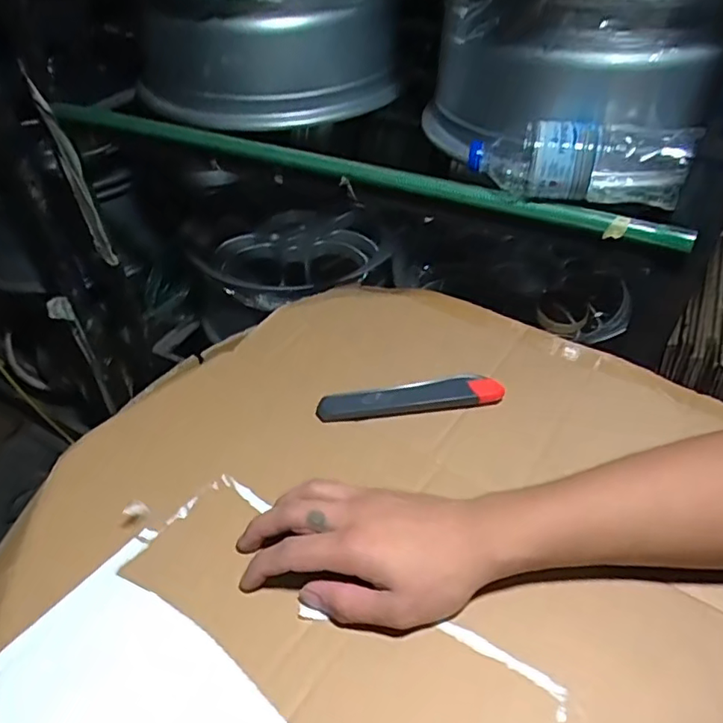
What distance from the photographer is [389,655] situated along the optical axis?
350 mm

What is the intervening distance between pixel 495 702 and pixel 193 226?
118.3 centimetres

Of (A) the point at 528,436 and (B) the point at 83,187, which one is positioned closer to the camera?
(A) the point at 528,436

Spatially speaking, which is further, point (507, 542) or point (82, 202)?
point (82, 202)

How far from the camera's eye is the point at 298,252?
1180 mm

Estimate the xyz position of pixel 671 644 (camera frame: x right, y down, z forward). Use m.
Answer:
(0.191, 0.175, 0.352)

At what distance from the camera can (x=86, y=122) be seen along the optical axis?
872 millimetres

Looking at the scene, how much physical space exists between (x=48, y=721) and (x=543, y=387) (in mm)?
439

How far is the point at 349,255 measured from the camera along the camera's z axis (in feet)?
3.859

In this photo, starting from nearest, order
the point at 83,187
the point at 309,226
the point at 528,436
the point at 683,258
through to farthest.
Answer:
the point at 528,436 < the point at 683,258 < the point at 83,187 < the point at 309,226

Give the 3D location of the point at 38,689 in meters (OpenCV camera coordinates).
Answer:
(-0.190, 0.193, 0.335)

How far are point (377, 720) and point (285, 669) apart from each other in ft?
0.202

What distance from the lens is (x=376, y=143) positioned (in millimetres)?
1110

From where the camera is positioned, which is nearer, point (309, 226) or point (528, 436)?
point (528, 436)

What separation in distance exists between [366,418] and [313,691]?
0.722 feet

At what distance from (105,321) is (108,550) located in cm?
106.8

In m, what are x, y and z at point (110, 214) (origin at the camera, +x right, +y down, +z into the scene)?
(-0.612, -0.357, 1.386)

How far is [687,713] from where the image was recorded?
0.319 metres

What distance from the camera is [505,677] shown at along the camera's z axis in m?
0.336

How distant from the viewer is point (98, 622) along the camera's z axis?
36.7cm

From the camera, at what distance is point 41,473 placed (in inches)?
80.74

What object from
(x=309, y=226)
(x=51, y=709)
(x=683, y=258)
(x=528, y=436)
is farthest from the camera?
(x=309, y=226)

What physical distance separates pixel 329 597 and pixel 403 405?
186 mm
